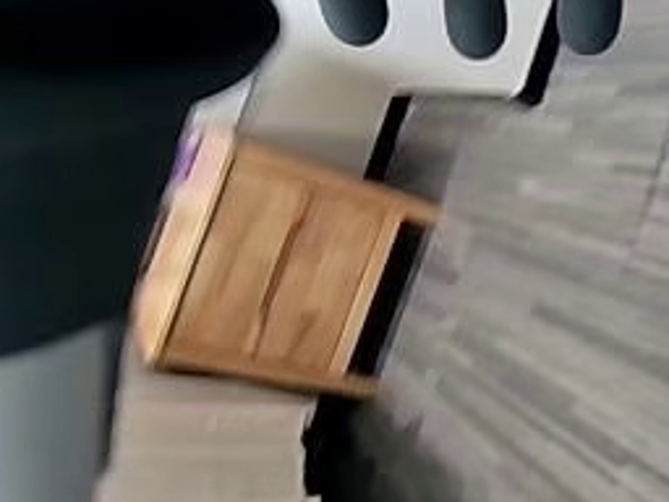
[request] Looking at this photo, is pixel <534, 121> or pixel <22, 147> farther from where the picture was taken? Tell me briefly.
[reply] It's pixel <534, 121>.
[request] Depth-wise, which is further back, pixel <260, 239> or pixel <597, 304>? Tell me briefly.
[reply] pixel <260, 239>
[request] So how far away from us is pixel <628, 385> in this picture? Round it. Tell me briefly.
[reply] Somewhere near 36 in.
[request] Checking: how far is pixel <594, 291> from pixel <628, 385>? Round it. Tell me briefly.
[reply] About 5 in apart.
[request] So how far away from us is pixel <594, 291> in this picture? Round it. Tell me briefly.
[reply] Pixel <594, 291> sits about 40 in away.
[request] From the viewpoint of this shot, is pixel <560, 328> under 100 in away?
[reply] Yep.
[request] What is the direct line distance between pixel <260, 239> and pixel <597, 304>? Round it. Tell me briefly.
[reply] I'd say 22 in.
